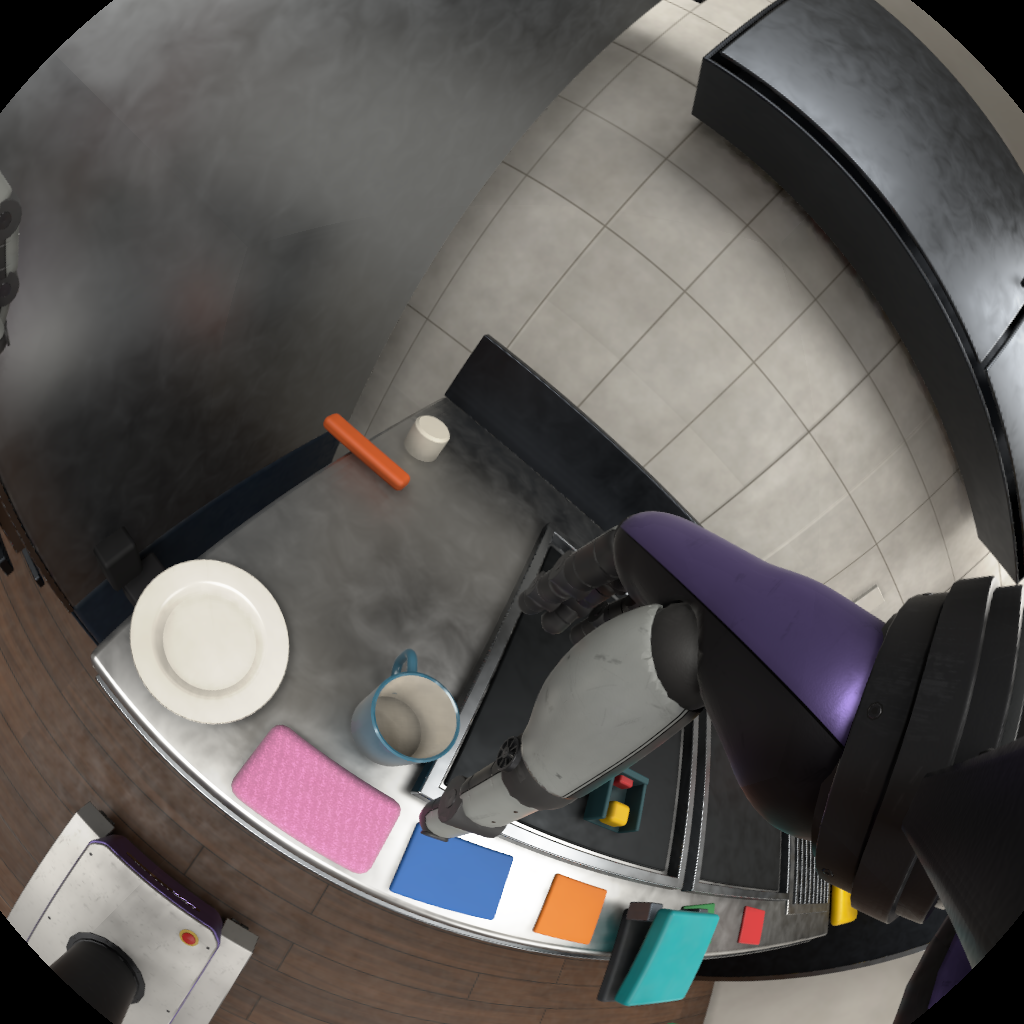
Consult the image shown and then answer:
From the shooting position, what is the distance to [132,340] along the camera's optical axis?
284 millimetres

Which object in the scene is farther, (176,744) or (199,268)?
(199,268)

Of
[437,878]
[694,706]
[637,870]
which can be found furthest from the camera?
[637,870]

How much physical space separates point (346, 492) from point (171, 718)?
392 mm

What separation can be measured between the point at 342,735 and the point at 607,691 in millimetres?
354

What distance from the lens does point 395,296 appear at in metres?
0.808

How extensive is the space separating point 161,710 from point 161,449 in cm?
44.2

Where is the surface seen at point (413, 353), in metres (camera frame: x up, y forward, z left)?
(0.574, 1.308, 0.357)

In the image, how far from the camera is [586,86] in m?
0.655

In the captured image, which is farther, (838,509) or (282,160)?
(838,509)

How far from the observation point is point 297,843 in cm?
23.5

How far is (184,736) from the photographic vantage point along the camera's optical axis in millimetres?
234

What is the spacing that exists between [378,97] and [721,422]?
1.196 metres

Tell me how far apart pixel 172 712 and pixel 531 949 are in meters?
0.531

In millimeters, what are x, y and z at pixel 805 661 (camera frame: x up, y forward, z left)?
(-35, 68, -68)

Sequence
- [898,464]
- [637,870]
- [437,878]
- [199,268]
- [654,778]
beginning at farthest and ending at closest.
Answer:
[898,464]
[654,778]
[637,870]
[199,268]
[437,878]

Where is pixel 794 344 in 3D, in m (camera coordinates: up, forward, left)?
(0.504, 0.887, -0.850)

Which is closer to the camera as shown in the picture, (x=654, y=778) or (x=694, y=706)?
(x=694, y=706)

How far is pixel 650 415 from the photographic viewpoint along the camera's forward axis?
1164 mm

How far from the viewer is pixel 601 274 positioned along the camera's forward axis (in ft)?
3.250

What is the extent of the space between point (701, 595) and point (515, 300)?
3.984 feet

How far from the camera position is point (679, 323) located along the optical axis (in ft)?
3.251

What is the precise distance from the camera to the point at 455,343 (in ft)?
4.081
